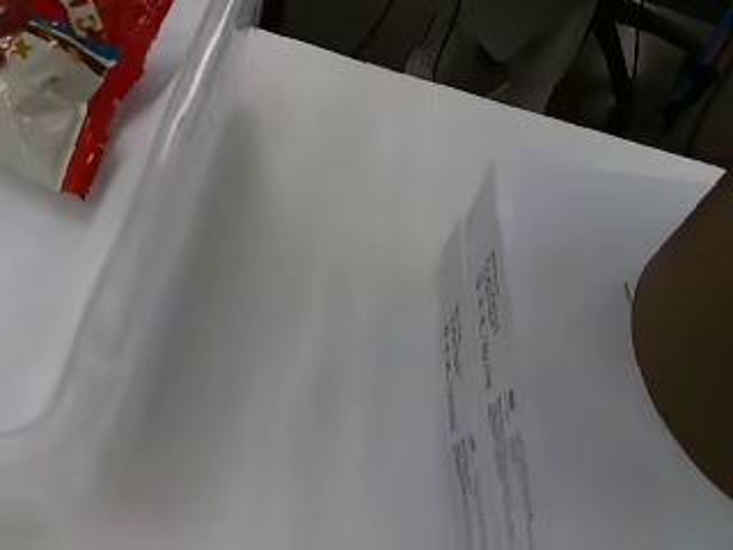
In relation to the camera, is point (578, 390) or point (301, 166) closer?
point (578, 390)

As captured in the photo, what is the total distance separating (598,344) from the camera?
300 millimetres

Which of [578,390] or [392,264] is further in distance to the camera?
[392,264]

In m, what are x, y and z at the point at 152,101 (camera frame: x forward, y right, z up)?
(0.257, -0.080, 0.064)

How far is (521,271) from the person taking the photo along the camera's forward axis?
0.315 meters

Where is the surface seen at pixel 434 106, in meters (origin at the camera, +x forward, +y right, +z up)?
(0.515, 0.047, 0.125)

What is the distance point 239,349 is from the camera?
377mm

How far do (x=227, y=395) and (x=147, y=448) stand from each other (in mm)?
46

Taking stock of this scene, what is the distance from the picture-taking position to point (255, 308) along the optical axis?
0.392 metres

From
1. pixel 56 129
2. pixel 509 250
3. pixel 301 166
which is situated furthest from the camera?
pixel 301 166

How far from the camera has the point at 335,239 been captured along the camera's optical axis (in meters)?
0.429

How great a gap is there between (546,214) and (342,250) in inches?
5.38

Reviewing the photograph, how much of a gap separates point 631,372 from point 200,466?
0.673ft

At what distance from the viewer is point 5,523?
311 millimetres

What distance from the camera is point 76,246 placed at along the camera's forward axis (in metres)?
0.223

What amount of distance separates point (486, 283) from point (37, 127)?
0.203m

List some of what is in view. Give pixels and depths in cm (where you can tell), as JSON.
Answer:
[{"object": "red packet", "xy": [67, 79], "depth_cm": 22.9}, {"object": "clear box wall", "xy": [195, 79]}]

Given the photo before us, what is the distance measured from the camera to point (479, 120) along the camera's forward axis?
518mm
